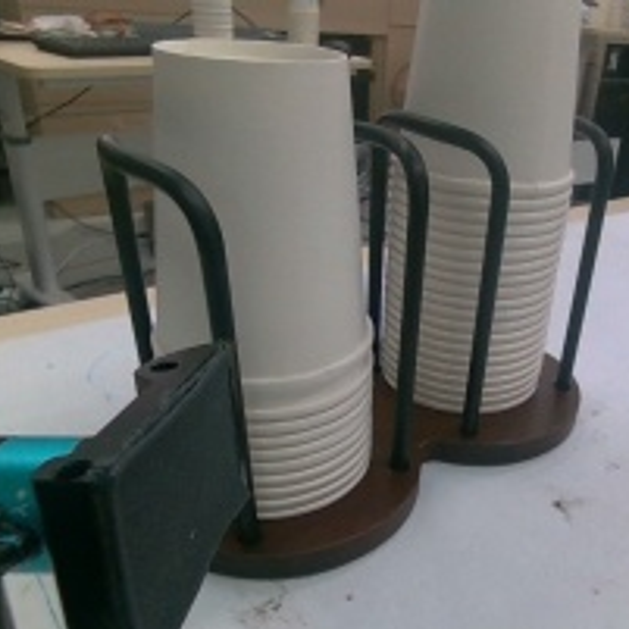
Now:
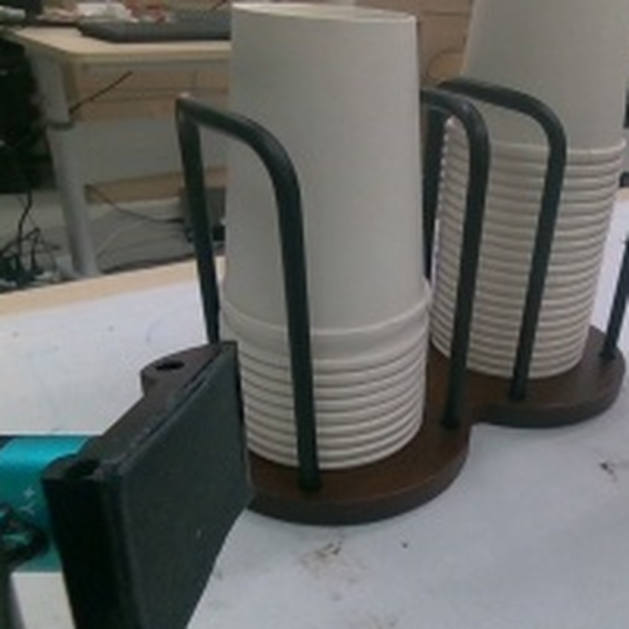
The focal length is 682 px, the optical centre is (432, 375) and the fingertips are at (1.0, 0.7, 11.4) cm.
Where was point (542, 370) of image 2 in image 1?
[494, 405]
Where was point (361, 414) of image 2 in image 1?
[301, 462]
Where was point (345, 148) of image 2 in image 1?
[274, 194]
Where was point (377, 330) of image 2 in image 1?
[313, 377]
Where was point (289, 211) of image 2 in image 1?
[213, 263]
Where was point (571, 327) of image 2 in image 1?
[521, 361]
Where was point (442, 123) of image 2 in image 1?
[386, 158]
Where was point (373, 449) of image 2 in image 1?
[315, 496]
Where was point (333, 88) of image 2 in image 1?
[259, 133]
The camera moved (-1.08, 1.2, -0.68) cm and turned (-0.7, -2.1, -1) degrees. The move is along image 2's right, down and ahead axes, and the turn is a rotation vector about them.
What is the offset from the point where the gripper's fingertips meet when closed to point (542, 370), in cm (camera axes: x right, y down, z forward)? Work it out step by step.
Same point in image 1: (494, 405)
Lens distortion: small
Without the rotation = (494, 405) rotated by (0.7, 2.1, 1) degrees = (519, 398)
Parallax in y = 398 - 370 = 28 px
Pixels from centre = 398 - 375 = 23 px
Depth = (focal length * move down - pixels from centre * move ahead) / parallax = (682 * 1.2 - 23 * (-0.68)) / 28 = (818.4 - (-15.64)) / 28 = 834.04 / 28 = 29.8 cm
Right of the camera = (x - centre x) * depth / focal length = (542 - 432) * 29.8 / 682 = 4.8 cm
Down from the camera = (y - centre y) * depth / focal length = (370 - 375) * 29.8 / 682 = -0.2 cm
Offset = (right, down, depth) - fingertips = (4.8, -0.2, 29.8) - (1.0, 0.7, 11.4) = (3.8, -0.9, 18.4) cm
Would the fingertips close on that exact spot? no
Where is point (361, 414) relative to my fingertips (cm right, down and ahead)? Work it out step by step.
Same point in image 1: (301, 462)
Lens distortion: small
Without the rotation = (301, 462) rotated by (0.7, 2.1, 1) degrees = (326, 451)
Parallax in y = 451 - 414 = 37 px
Pixels from centre = 451 - 375 = 76 px
Depth = (focal length * move down - pixels from centre * move ahead) / parallax = (682 * 1.2 - 76 * (-0.68)) / 37 = (818.4 - (-51.68)) / 37 = 870.08 / 37 = 23.5 cm
Right of the camera = (x - centre x) * depth / focal length = (361 - 432) * 23.5 / 682 = -2.4 cm
Down from the camera = (y - centre y) * depth / focal length = (414 - 375) * 23.5 / 682 = 1.3 cm
Offset = (right, down, depth) - fingertips = (-2.4, 1.3, 23.5) - (1.0, 0.7, 11.4) = (-3.4, 0.6, 12.1) cm
Would the fingertips close on that exact spot? no
